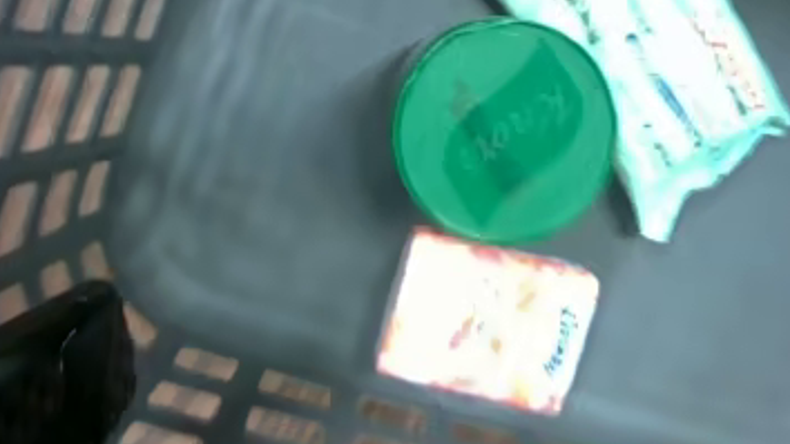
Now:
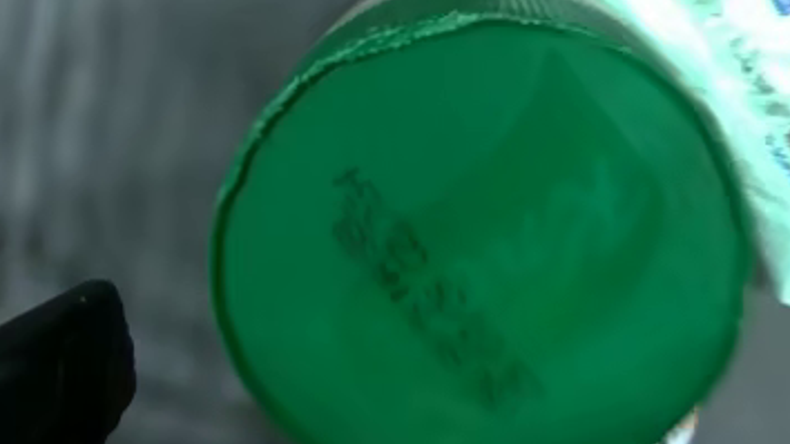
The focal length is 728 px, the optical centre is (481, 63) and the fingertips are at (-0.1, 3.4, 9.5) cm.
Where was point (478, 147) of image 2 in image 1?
[510, 74]
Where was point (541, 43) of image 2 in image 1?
[537, 34]
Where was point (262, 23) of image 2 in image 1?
[352, 57]
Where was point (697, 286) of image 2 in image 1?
[596, 142]
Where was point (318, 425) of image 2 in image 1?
[430, 199]
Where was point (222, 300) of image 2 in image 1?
[398, 137]
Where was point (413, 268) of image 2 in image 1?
[479, 124]
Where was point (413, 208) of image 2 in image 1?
[482, 99]
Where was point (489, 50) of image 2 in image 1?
[517, 35]
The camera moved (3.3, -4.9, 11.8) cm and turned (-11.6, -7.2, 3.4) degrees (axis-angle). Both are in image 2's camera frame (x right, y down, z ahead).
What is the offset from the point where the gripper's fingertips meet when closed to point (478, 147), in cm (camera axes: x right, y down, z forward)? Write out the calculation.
Match in image 1: (510, 74)
Lens distortion: small
Corrected for the turn = (510, 74) rotated by (11.6, 7.2, -3.4) degrees = (600, -81)
Parallax in y = -81 - 147 = -228 px
Pixels from centre = -81 - 63 = -144 px
Depth = (focal length * move down - pixels from centre * move ahead) / parallax = (728 * (-4.9) - (-144) * 11.8) / (-228) = (-3567.2 - (-1699.2)) / (-228) = -1868 / (-228) = 8.2 cm
Right of the camera = (x - centre x) * depth / focal length = (478 - 481) * 8.2 / 728 = 0.0 cm
Down from the camera = (y - centre y) * depth / focal length = (147 - 63) * 8.2 / 728 = 0.9 cm
From the fingertips = (right, down, depth) - fingertips = (0.0, 0.9, 8.2) - (-0.1, 3.4, 9.5) = (0.1, -2.5, -1.3) cm
Is that point where the fingertips would close? no
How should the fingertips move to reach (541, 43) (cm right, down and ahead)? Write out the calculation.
Match in image 1: (537, 34)
Lens distortion: small
Corrected for the turn = (537, 34) rotated by (11.6, 7.2, -3.4) degrees = (627, -125)
Parallax in y = -125 - 43 = -168 px
Pixels from centre = -125 - 63 = -188 px
Depth = (focal length * move down - pixels from centre * move ahead) / parallax = (728 * (-4.9) - (-188) * 11.8) / (-168) = (-3567.2 - (-2218.4)) / (-168) = -1348.8 / (-168) = 8.0 cm
Right of the camera = (x - centre x) * depth / focal length = (541 - 481) * 8.0 / 728 = 0.7 cm
Down from the camera = (y - centre y) * depth / focal length = (43 - 63) * 8.0 / 728 = -0.2 cm
From the fingertips = (right, down, depth) - fingertips = (0.7, -0.2, 8.0) - (-0.1, 3.4, 9.5) = (0.8, -3.6, -1.5) cm
Is that point where the fingertips would close? no
